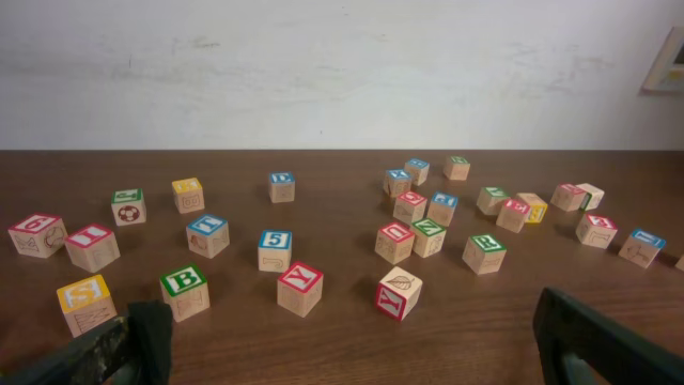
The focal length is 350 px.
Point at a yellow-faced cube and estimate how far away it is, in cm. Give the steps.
Location: (188, 193)
Opposite edges: (186, 180), (191, 210)
Size in pixels = √((191 − 186)² + (210 − 180)²) = 30 px
Real size ≈ 3.8 cm
Depth = focal length × real size / size in pixels = 350 × 3.8 / 30 = 44.3 cm
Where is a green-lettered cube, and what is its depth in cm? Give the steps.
Location: (184, 282)
Opposite edges: (176, 271), (196, 314)
Size in pixels = √((196 − 176)² + (314 − 271)²) = 47 px
Real size ≈ 4.0 cm
Depth = focal length × real size / size in pixels = 350 × 4.0 / 47 = 29.8 cm
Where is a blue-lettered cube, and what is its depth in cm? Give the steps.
Location: (207, 230)
Opposite edges: (206, 214), (209, 258)
Size in pixels = √((209 − 206)² + (258 − 214)²) = 44 px
Real size ≈ 4.7 cm
Depth = focal length × real size / size in pixels = 350 × 4.7 / 44 = 37.4 cm
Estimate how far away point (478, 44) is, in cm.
61.1
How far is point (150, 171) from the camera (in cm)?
50.8
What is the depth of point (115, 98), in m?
0.523
